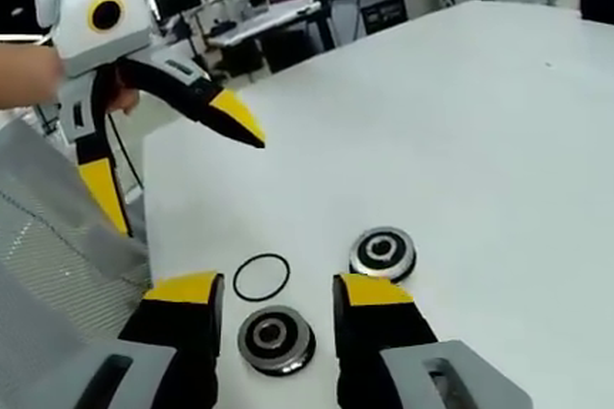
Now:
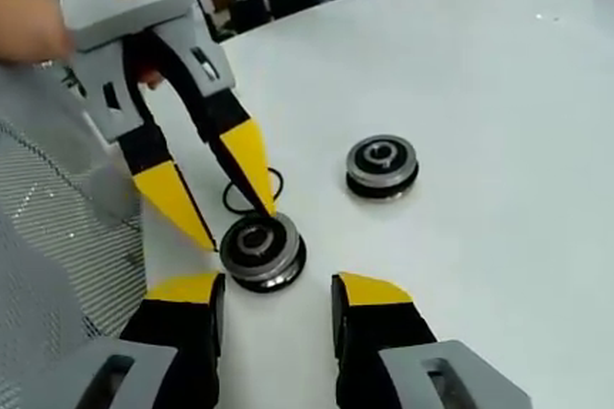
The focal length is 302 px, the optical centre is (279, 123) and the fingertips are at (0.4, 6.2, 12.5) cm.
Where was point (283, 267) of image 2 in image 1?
[296, 357]
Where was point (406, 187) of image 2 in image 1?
[404, 276]
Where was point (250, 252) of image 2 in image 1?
[266, 347]
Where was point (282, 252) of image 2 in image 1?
[295, 346]
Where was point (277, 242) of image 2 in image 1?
[289, 338]
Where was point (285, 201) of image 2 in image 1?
[291, 288]
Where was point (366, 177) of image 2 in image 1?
[369, 271]
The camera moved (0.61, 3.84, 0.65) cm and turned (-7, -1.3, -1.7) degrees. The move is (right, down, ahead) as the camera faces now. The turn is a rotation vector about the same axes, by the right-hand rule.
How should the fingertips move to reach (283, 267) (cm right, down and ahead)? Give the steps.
Same point in image 1: (296, 357)
Lens distortion: too large to triangulate
Depth ≈ 12.9 cm
Right of the camera ≈ 0.2 cm
Down from the camera ≈ 6.7 cm
From the fingertips = (right, down, depth) - fingertips = (0.2, 6.7, 12.9) - (0.4, 6.2, 12.5) = (-0.2, 0.5, 0.4) cm
If I closed now, would that point be between the fingertips? yes
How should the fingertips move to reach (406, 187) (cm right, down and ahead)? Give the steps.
Same point in image 1: (404, 276)
Lens distortion: too large to triangulate
Depth ≈ 15.4 cm
Right of the camera ≈ 7.1 cm
Down from the camera ≈ 3.5 cm
From the fingertips = (right, down, depth) - fingertips = (7.1, 3.5, 15.4) - (0.4, 6.2, 12.5) = (6.7, -2.7, 2.9) cm
If I closed now, would that point be between the fingertips? no
